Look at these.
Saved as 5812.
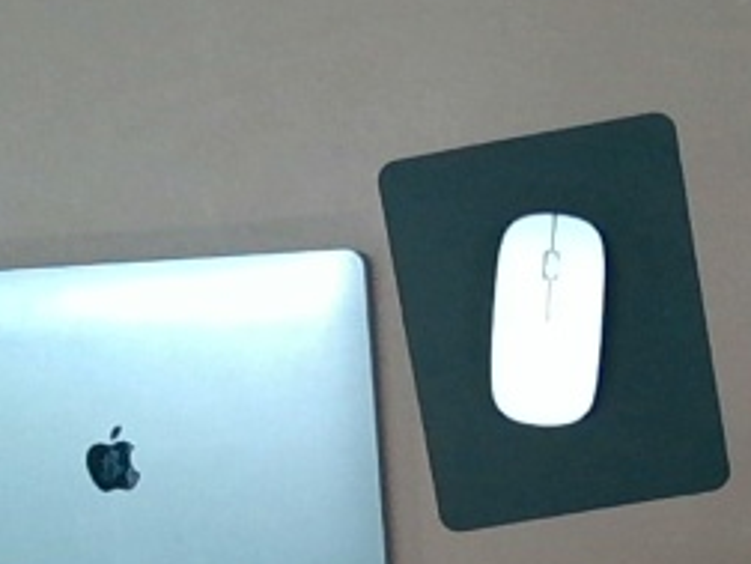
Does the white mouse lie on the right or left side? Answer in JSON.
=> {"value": "right"}
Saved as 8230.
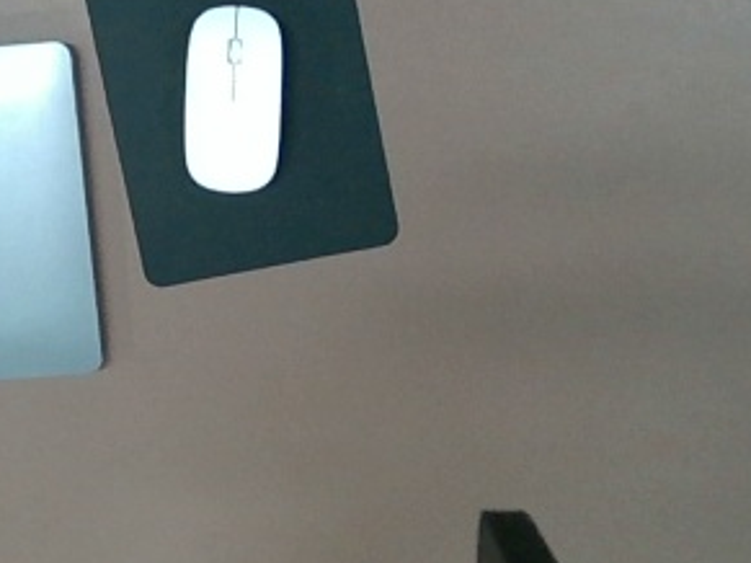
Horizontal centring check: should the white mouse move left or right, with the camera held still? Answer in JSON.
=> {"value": "right"}
